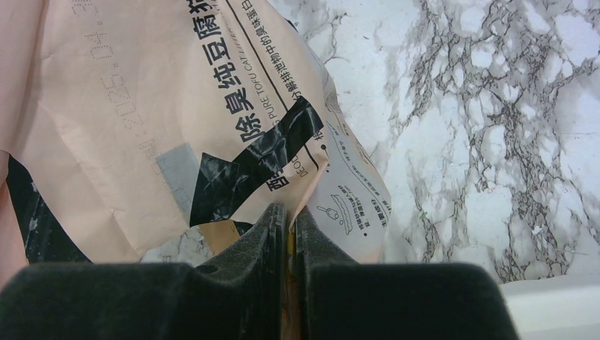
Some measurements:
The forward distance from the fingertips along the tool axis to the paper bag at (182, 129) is 2.0 cm.
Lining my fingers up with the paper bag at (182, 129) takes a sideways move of 4.8 cm left.
